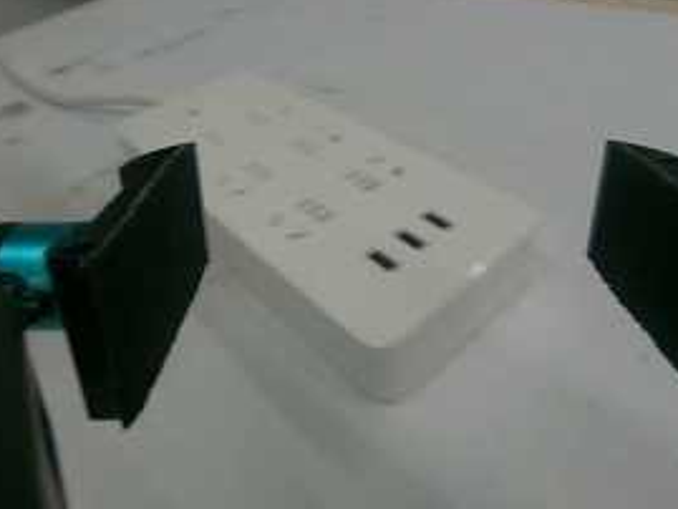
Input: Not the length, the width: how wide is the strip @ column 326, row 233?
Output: Roughly 9.1 centimeters.
